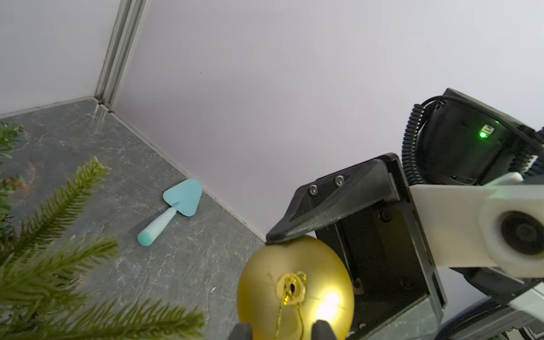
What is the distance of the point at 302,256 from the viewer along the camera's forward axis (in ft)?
0.408

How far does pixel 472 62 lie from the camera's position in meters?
0.489

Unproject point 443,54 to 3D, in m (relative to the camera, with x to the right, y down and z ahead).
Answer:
(0.300, -0.189, 0.495)

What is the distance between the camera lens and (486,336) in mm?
632

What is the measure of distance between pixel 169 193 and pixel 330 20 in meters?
0.443

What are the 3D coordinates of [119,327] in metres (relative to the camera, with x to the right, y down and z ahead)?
(-0.064, 0.062, 0.118)

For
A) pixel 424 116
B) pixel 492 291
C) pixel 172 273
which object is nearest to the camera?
pixel 424 116

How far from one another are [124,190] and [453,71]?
24.97 inches

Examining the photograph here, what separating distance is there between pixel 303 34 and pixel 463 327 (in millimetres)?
711

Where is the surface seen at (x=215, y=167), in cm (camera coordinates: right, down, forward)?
(-13.5, -0.5, 68.7)

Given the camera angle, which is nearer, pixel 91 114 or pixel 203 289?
pixel 203 289

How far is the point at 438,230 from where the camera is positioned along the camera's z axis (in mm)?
164

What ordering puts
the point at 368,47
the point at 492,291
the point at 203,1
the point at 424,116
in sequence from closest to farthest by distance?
the point at 424,116 → the point at 492,291 → the point at 368,47 → the point at 203,1

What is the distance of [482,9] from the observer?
463 mm

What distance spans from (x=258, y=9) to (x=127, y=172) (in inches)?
15.61

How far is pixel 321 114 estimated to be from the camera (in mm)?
579

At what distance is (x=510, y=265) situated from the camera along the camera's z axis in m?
0.113

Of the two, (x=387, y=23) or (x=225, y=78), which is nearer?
(x=387, y=23)

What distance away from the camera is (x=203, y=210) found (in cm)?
62.6

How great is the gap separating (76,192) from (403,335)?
21.1 cm

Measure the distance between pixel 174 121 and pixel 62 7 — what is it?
0.271 meters

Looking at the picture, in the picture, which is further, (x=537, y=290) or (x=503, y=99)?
(x=503, y=99)

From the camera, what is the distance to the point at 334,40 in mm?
531
